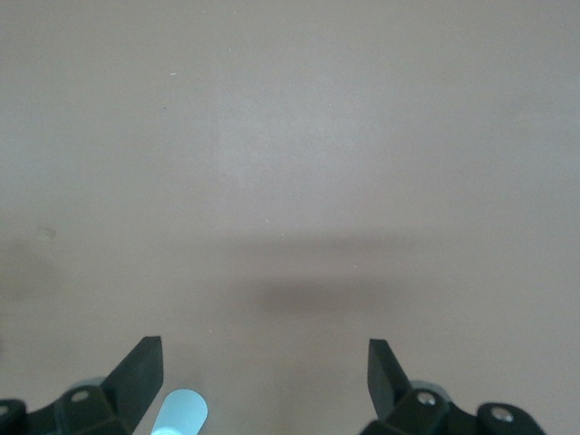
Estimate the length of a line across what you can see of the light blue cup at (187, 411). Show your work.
Real size ≈ 7.7 cm
Opposite edges: (159, 411), (207, 411)
Size in pixels = 207 - 159 = 48 px
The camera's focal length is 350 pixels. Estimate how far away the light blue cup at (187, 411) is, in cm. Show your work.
Distance from the camera = focal length · real size / size in pixels = 350 · 7.7 / 48 = 56.1 cm
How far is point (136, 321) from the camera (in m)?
0.567
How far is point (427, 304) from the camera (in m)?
0.556
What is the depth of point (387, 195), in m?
0.537
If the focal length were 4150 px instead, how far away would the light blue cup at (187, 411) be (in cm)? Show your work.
Distance from the camera = focal length · real size / size in pixels = 4150 · 7.7 / 48 = 665.7 cm
